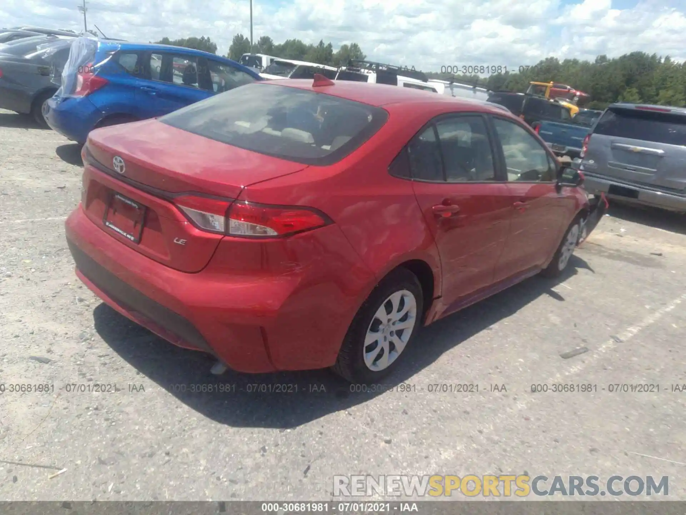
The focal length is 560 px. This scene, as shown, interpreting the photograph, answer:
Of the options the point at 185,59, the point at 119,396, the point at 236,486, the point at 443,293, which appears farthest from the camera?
the point at 185,59

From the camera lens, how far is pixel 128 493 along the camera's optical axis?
2.42 meters

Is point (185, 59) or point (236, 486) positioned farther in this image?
point (185, 59)

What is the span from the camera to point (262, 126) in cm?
328

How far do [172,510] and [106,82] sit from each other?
6356 mm

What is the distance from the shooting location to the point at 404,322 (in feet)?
11.2

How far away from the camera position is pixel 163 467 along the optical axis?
8.43ft

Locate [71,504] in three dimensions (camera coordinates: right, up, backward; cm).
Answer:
(-112, -102, -233)

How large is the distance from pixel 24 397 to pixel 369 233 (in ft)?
6.45

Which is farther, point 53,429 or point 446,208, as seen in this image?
point 446,208

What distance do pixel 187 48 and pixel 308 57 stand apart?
40.0m

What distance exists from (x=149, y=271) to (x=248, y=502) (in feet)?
3.83

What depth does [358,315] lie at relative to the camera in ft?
9.87

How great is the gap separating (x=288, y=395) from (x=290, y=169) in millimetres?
1304

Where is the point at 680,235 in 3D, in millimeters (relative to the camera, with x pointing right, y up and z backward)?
(4919, 320, -8203)

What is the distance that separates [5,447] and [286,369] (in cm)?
131

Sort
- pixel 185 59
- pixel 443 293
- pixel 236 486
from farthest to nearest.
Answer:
pixel 185 59
pixel 443 293
pixel 236 486

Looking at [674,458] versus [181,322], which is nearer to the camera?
[181,322]

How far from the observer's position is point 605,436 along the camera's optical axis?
3248mm

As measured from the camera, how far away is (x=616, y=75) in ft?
156

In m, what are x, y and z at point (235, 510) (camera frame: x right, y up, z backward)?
(-0.46, -1.08, -2.40)

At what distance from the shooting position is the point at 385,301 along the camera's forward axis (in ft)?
10.3

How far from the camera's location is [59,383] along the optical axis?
9.93 feet
